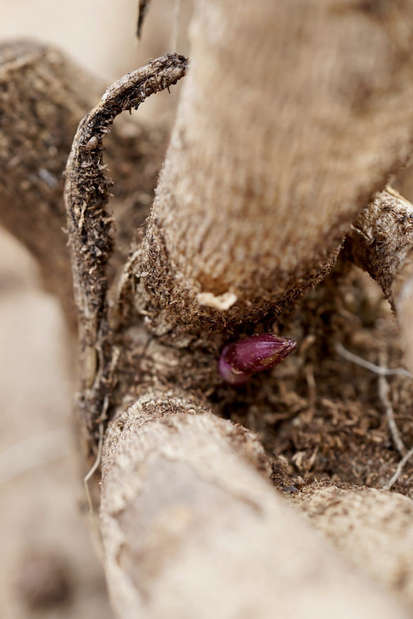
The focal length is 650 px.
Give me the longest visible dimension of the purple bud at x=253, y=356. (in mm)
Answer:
11 mm
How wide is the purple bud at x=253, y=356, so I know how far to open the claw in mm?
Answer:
5 mm
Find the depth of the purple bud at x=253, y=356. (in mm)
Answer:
88 mm
